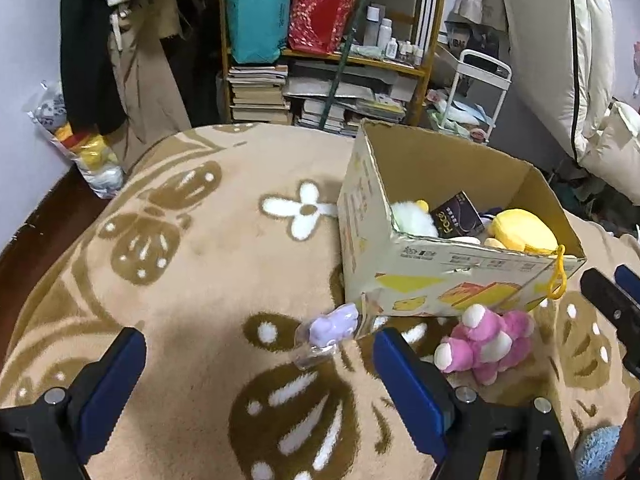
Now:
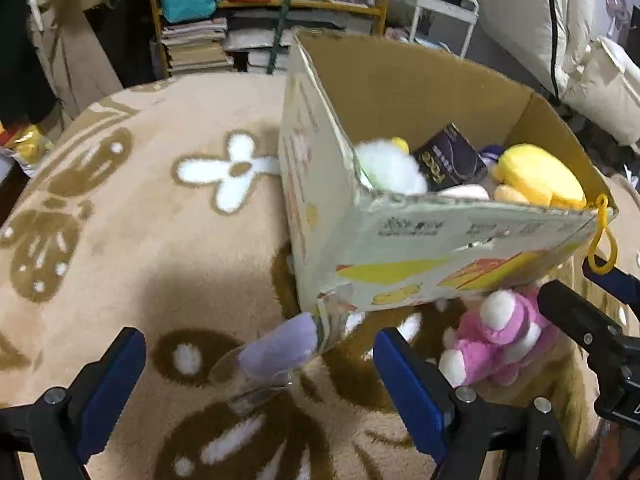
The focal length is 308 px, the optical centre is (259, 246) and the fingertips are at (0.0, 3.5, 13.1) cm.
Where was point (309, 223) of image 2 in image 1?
[360, 249]
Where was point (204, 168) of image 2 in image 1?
[282, 205]
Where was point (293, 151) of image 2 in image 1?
[352, 203]
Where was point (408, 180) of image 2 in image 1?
[423, 229]
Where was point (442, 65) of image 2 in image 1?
[460, 149]
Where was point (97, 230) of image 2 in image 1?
[197, 238]
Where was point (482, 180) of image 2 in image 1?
[479, 234]
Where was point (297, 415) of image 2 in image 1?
[337, 378]
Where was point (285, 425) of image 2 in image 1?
[329, 382]
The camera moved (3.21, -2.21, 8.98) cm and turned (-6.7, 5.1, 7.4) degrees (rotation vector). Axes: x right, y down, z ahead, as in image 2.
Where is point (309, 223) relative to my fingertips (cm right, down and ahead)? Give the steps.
Same point in image 1: (360, 249)
Lens distortion: too large to triangulate
Depth ≈ 14.1 cm
Right of the camera = (x - centre x) · depth / focal length = (309 - 259) · 14.1 / 308 = 2.3 cm
Down from the camera = (y - centre y) · depth / focal length = (223 - 246) · 14.1 / 308 = -1.1 cm
Offset = (right, down, depth) - fingertips = (2.3, -1.1, 14.1) - (0.0, 3.5, 13.1) = (2.3, -4.6, 1.0) cm
Between the fingers? no
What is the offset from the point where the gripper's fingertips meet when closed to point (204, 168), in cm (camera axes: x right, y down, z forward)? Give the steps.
Same point in image 1: (282, 205)
Lens distortion: small
Without the rotation = (282, 205) rotated by (6.7, -5.1, -7.4) degrees = (247, 167)
Shift in x = 247 - 204 = 43 px
Pixels from centre = 247 - 259 = -12 px
Depth = (focal length · move right - pixels from centre · move ahead) / shift = (308 · 3.21 - (-12) · 8.98) / 43 = (988.68 - (-107.76)) / 43 = 1096.44 / 43 = 25.5 cm
Right of the camera ≈ -4.7 cm
Down from the camera ≈ -6.7 cm
Offset = (right, down, depth) - fingertips = (-4.7, -6.7, 25.5) - (0.0, 3.5, 13.1) = (-4.7, -10.2, 12.4) cm
Between the fingers? no
